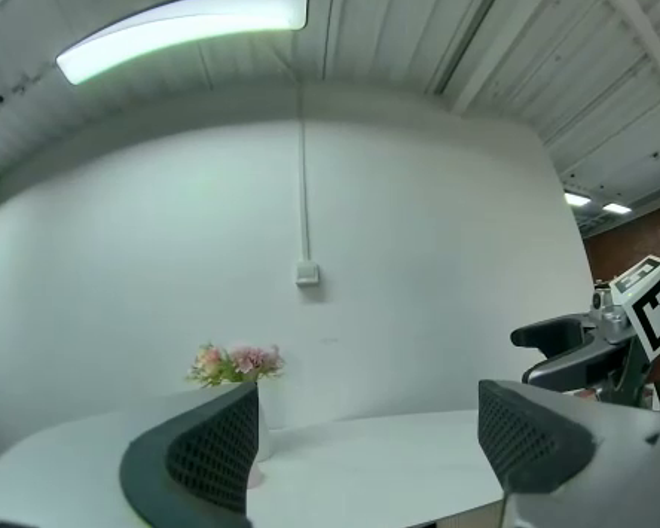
For this image, determine the depth of pixel 287,106.
Looks like 116.9 cm.
How far back from the lens is pixel 418,179?
Estimated at 106.8 cm.
When you look at this picture and think about how far things are from the camera, which would you say is nearer, pixel 271,255 or pixel 361,476?
Pixel 361,476 is in front.
camera to pixel 534,210 distance pls
Approximately 108.8 cm.
What depth does the camera see pixel 391,327 at?
Roughly 85.9 cm from the viewpoint.
What distance is pixel 259,314 from the camera at?
It's about 85.9 cm away.
So how far is pixel 534,210 from pixel 361,476?
168.5 cm
